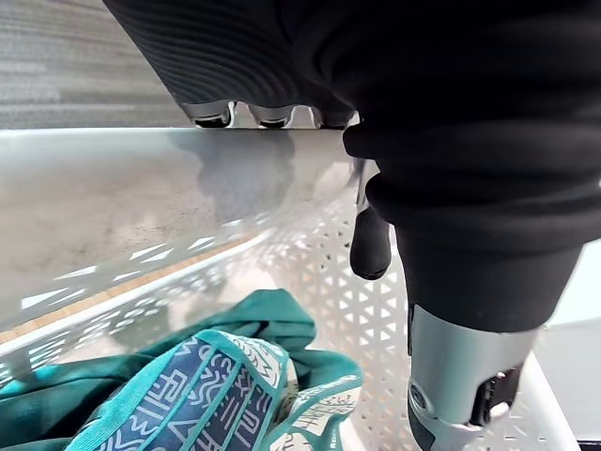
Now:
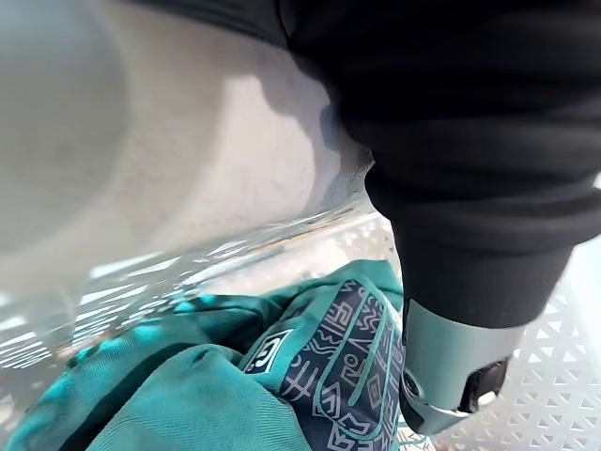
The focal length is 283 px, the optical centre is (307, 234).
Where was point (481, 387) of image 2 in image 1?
on the gripper
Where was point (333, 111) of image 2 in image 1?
moved
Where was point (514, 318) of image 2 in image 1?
on the gripper
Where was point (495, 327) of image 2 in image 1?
on the gripper
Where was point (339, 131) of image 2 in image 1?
moved
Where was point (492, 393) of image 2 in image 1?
on the gripper
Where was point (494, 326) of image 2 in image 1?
on the gripper
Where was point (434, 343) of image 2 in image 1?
on the gripper
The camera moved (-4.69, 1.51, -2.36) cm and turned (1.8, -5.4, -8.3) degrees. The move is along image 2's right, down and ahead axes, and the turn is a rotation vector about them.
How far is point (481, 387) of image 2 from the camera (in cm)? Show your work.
Match in image 1: it moves with the camera, so can't triangulate
Depth by eye ≈ 7.6 cm
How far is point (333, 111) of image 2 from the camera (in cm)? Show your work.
Match in image 1: it moved, so can't triangulate
Depth by eye ≈ 6.2 cm
